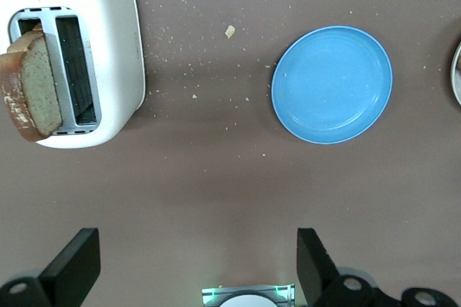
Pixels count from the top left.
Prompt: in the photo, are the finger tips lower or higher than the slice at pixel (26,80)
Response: lower

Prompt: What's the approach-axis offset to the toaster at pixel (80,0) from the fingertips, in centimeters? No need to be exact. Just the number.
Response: 21

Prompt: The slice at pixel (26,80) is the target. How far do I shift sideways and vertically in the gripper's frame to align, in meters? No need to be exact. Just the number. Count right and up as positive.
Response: [-0.18, 0.07]

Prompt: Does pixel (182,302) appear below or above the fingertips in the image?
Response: below

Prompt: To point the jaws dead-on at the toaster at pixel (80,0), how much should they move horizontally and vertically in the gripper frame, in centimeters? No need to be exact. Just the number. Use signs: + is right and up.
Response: [-14, 16]

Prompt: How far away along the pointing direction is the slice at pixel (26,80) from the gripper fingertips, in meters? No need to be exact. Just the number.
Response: 0.17

